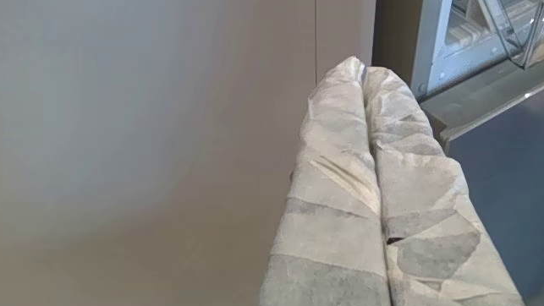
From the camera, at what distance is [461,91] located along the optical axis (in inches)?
23.54

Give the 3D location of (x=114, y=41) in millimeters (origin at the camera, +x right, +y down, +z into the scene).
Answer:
(-105, -75, 371)

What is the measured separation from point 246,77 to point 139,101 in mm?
89

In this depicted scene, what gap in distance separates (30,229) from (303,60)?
254mm

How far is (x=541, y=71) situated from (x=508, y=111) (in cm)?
8.3

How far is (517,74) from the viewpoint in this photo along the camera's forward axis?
614 millimetres

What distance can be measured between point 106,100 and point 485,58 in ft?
1.41

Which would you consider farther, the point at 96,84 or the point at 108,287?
the point at 108,287

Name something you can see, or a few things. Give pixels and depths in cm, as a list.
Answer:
- beige cabinet (27, 98): 36.9 cm

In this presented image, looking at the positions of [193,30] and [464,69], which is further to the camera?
[464,69]

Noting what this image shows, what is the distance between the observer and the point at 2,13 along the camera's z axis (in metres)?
0.33

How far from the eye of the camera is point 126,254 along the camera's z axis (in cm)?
50.9

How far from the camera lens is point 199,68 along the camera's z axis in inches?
16.50

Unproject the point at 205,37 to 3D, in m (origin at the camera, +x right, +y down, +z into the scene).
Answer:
(-0.049, -0.086, 0.404)

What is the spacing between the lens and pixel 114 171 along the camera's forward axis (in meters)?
0.44

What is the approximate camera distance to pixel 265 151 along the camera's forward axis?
521 mm

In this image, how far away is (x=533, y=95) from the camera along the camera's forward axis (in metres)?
0.59
